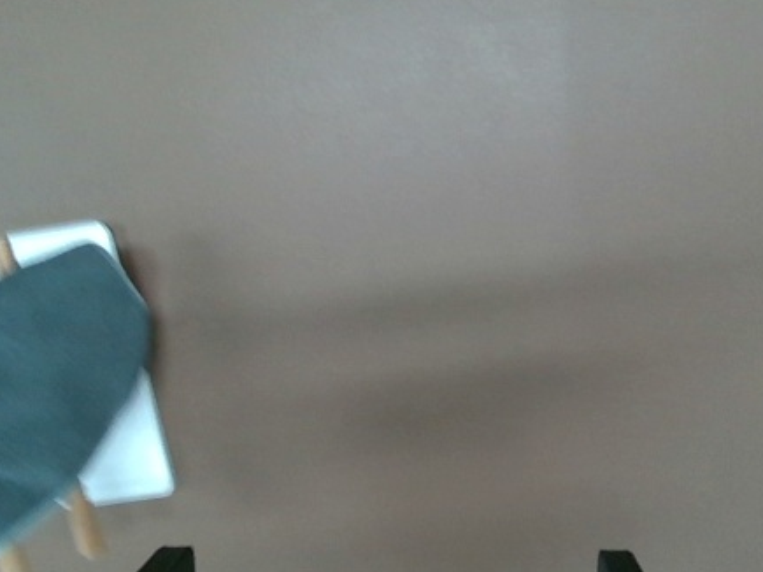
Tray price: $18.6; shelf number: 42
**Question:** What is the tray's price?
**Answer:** $18.6

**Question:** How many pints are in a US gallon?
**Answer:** There are 8 US pints in a US gallon.

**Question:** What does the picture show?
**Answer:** A mostly bare brownish surface with a dark blue-grey item on top of a white object at the left edge.

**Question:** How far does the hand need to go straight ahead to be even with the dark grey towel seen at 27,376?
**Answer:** 31.2cm

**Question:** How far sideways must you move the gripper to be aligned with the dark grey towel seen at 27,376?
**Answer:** Left: 28.5cm

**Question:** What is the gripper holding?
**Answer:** Nothing visible.

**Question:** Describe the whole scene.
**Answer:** A plain brownish-grey surface fills most of the slightly blurry view, with soft shadows across it. At the left edge, a dark blue-grey item that looks like fabric lies over a white, rounded-corner object, with light wood-coloured pieces sticking out. Two dark gripper tips show at the bottom edge.

